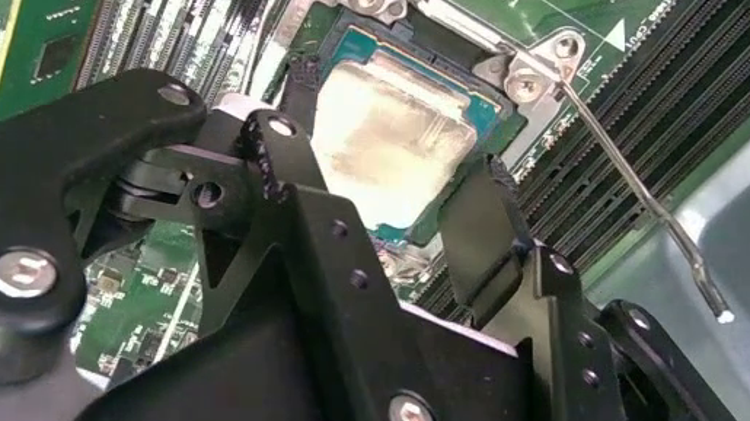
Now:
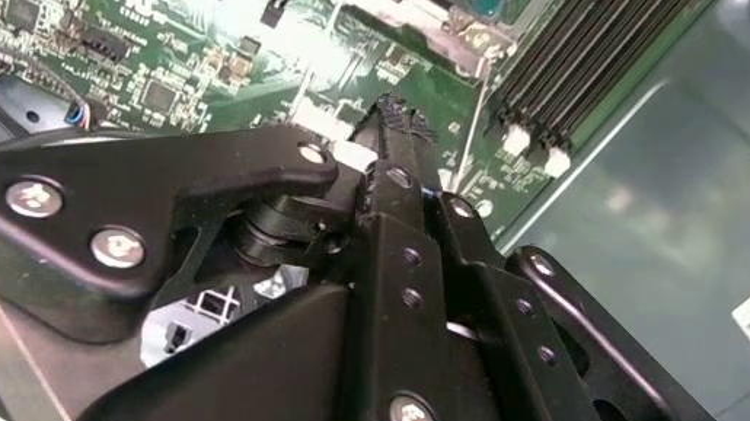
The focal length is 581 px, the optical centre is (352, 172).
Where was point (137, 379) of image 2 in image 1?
on the gripper
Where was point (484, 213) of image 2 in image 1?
hidden
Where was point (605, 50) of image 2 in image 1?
hidden
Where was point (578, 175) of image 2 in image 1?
hidden
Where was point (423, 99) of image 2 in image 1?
hidden
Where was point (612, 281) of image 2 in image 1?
out of view
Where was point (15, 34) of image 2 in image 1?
out of view
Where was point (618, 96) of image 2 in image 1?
hidden
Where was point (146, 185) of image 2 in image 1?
on the gripper
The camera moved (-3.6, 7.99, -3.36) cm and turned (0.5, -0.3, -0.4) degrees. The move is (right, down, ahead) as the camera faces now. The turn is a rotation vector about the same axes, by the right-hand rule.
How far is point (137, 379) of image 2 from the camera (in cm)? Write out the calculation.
Match in image 1: it moves with the camera, so can't triangulate
Depth ≈ 6.0 cm
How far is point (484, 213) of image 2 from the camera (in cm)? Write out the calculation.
Match in image 1: hidden, so can't triangulate
Depth ≈ 26.1 cm
